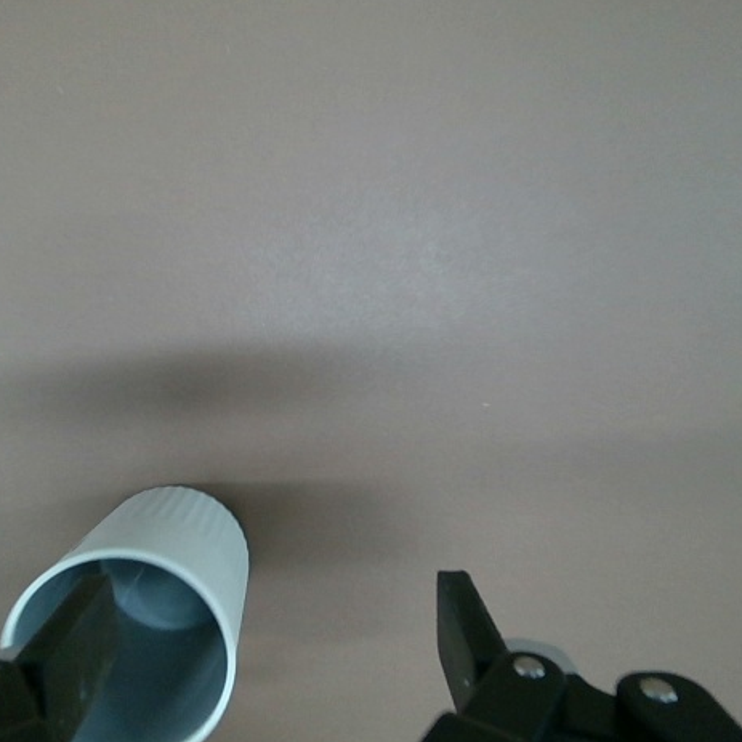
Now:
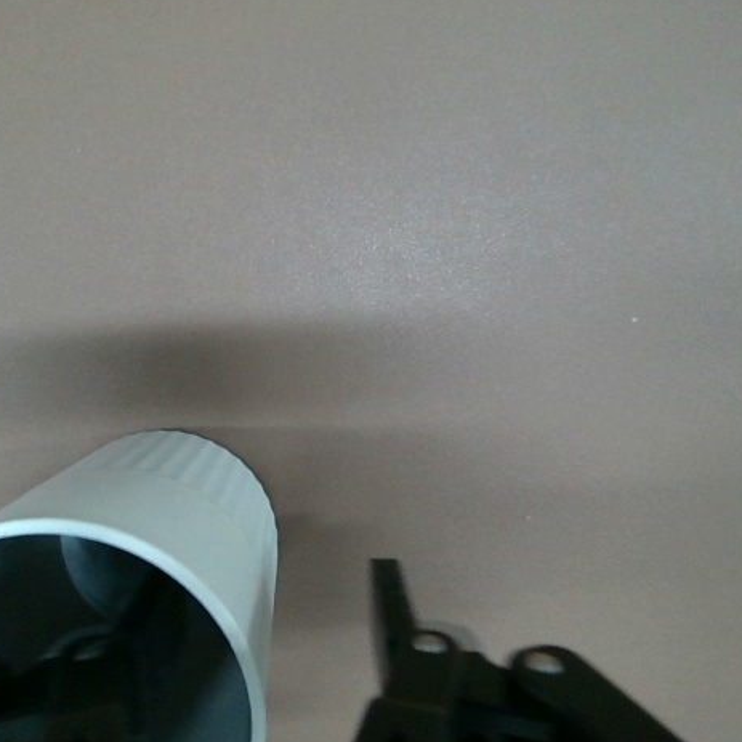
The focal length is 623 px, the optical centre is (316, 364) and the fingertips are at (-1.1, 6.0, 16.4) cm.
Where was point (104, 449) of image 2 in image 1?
[132, 503]
